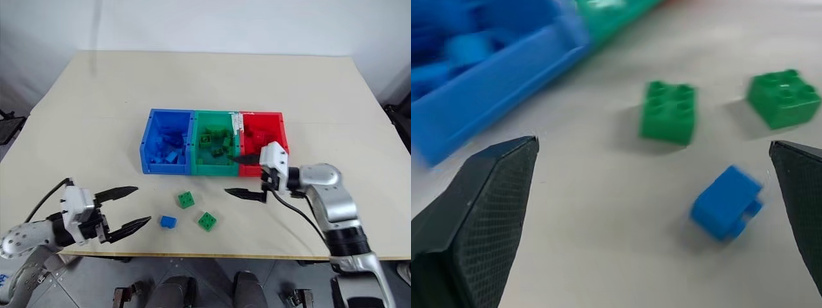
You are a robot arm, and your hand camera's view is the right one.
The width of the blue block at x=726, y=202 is 3.5 cm.
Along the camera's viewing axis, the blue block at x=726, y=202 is 16.3 cm out.
